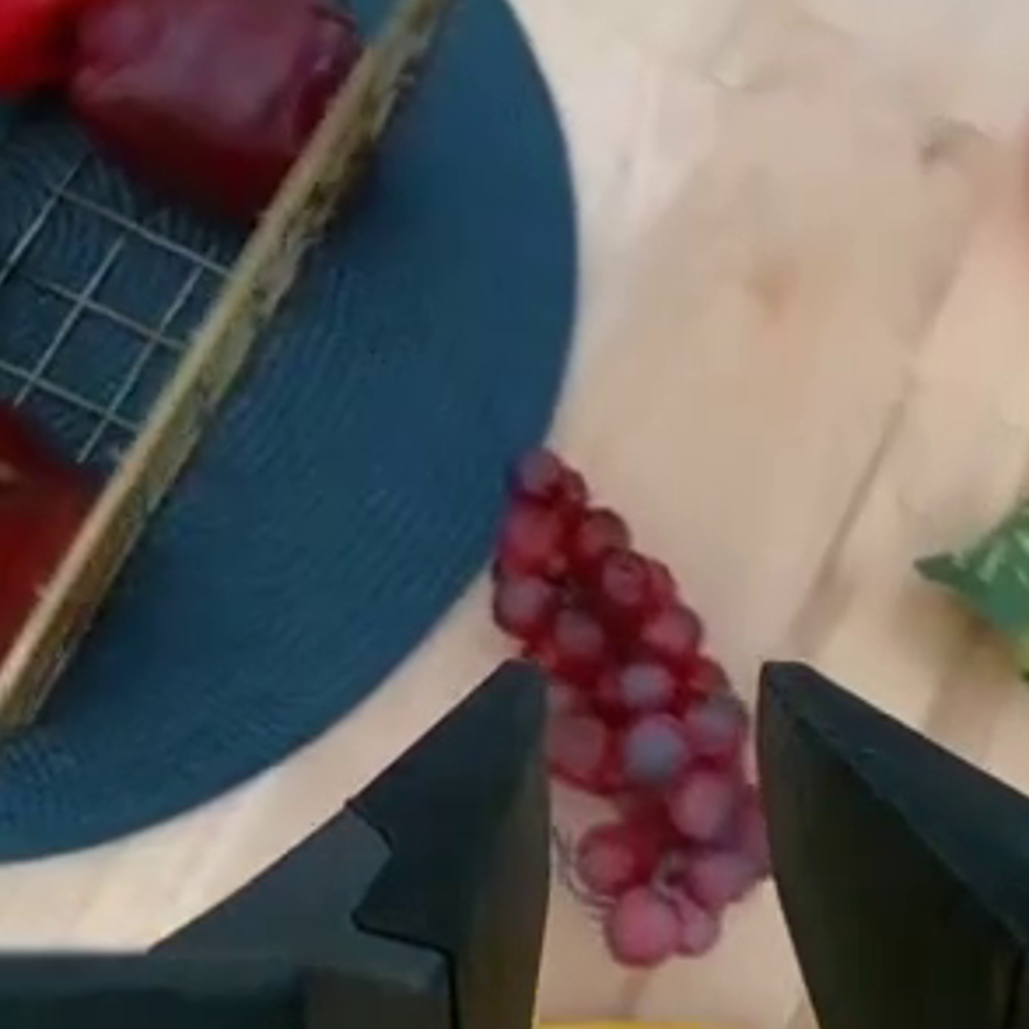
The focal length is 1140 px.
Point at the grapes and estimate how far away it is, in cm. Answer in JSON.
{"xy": [628, 719], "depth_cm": 28.8}
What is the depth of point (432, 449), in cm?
34.5
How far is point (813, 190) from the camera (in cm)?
38.4
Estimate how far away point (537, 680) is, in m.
0.099
